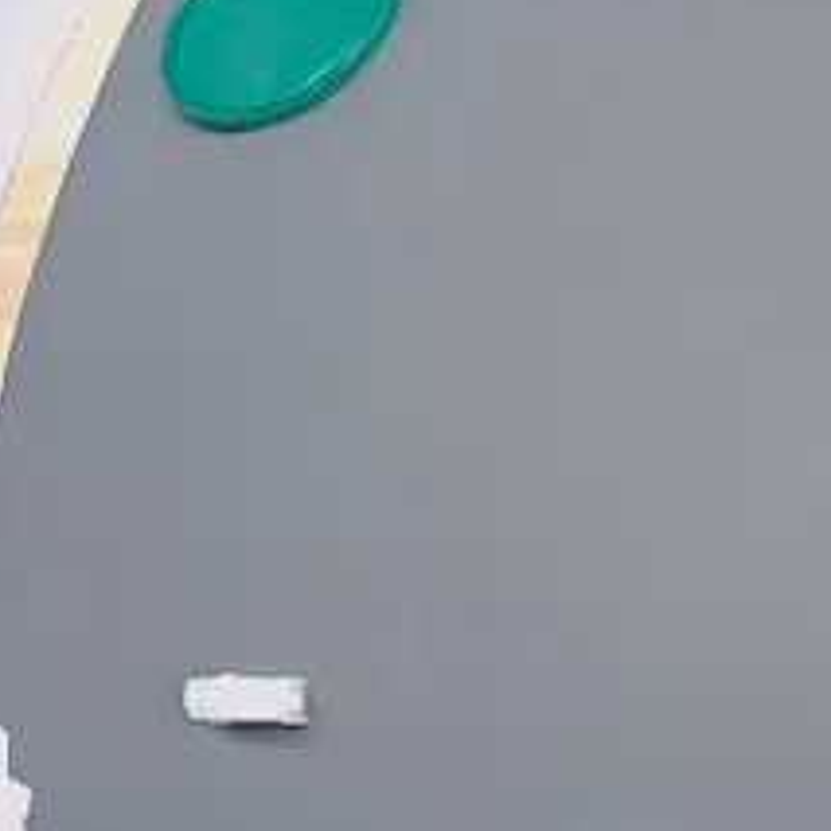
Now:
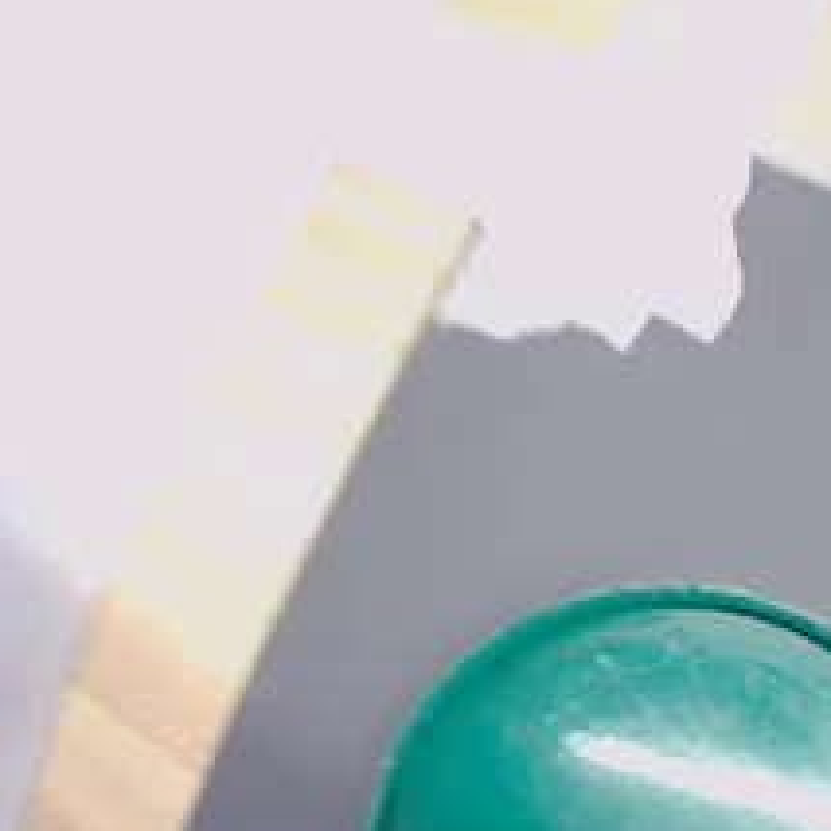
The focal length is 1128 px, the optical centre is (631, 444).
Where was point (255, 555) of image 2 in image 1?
[122, 27]
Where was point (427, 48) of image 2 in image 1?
out of view
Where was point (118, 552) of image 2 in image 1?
[65, 58]
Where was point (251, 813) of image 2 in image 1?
[121, 110]
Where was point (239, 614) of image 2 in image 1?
[116, 47]
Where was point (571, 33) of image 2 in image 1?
out of view
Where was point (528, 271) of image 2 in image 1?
out of view
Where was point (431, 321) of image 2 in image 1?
out of view
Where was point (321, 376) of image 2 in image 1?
out of view
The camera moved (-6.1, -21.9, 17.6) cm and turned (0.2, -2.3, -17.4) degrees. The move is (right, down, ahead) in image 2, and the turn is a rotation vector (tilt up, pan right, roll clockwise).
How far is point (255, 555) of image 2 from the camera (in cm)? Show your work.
In image 1: (122, 27)
Lens distortion: too large to triangulate
Depth: about 16.7 cm
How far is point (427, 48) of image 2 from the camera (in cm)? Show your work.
In image 1: out of view, so can't triangulate
Depth: about 18.8 cm
